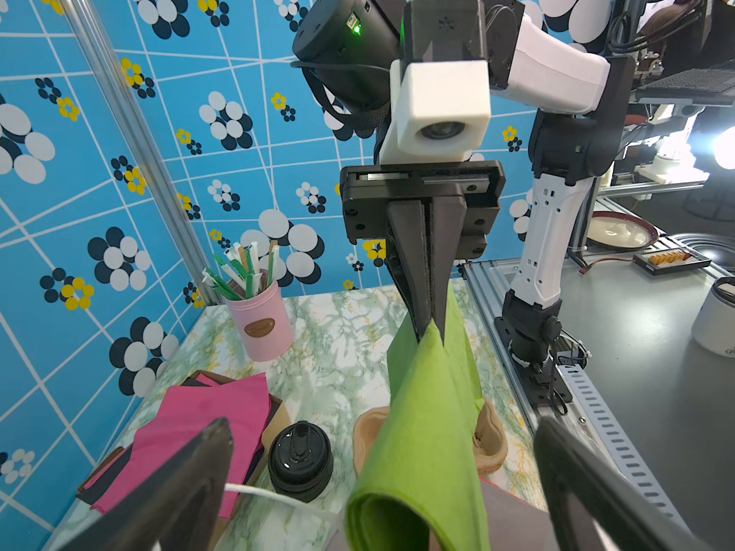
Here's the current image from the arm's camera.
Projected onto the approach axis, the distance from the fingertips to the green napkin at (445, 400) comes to 0.6 inches.
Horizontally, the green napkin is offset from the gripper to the right.
